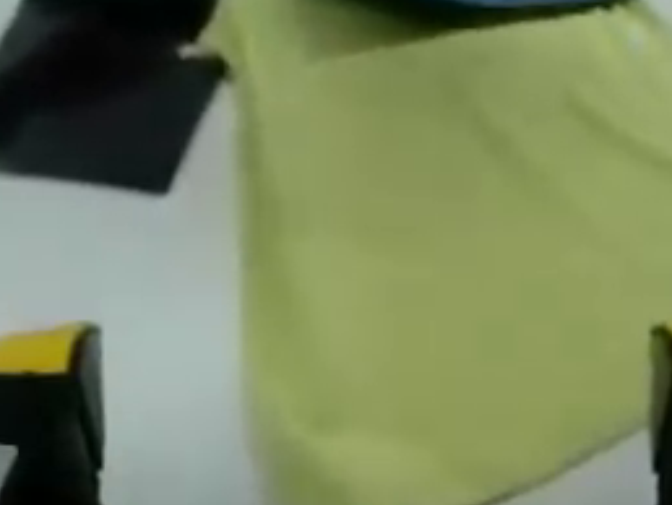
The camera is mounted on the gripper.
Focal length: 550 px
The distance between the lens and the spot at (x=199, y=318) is 8 inches.
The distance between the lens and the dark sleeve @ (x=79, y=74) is 10 inches.
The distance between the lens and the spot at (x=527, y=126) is 10 inches.
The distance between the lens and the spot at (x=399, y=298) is 8 inches.
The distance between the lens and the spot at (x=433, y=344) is 8 inches.
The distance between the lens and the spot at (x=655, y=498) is 7 inches.
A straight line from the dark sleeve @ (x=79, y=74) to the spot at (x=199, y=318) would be 6 inches long.
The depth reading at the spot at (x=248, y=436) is 7 inches.
